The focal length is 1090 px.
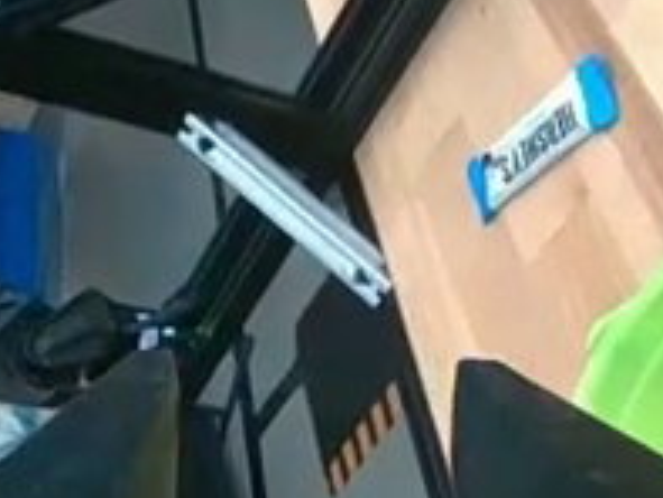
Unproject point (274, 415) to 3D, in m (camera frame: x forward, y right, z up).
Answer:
(2.640, -0.147, -0.399)

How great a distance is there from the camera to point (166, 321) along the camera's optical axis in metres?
0.80

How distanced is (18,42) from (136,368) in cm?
51.2

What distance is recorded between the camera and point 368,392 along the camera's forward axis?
7.393ft

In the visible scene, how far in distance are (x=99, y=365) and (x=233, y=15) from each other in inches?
107.70

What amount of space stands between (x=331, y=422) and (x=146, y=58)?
6.007 feet

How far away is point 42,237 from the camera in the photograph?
4024 millimetres

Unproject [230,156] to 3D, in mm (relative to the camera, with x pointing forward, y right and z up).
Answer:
(623, -60, 53)

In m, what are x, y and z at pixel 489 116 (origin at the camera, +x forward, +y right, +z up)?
(0.543, 0.075, 0.066)

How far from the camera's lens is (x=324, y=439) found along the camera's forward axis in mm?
2390

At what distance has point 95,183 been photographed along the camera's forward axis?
413.8cm

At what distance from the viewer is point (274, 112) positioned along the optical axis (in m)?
0.64

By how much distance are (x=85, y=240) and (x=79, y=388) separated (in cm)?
335.8

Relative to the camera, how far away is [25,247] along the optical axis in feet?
12.61

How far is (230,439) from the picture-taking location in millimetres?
2790

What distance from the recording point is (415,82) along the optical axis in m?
0.61

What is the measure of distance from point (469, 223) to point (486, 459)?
0.45m
